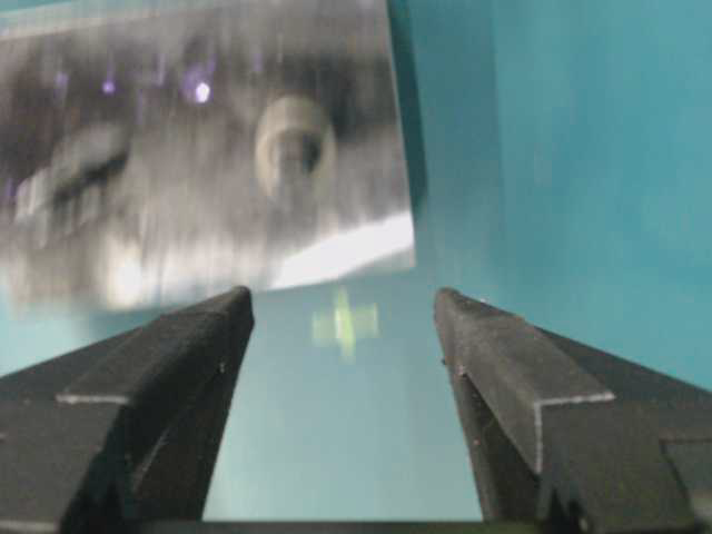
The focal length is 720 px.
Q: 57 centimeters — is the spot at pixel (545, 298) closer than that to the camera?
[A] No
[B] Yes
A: B
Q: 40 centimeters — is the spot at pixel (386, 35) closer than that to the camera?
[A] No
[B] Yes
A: B
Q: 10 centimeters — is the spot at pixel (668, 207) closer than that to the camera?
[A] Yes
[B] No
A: B
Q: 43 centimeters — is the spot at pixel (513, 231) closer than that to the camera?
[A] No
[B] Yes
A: B
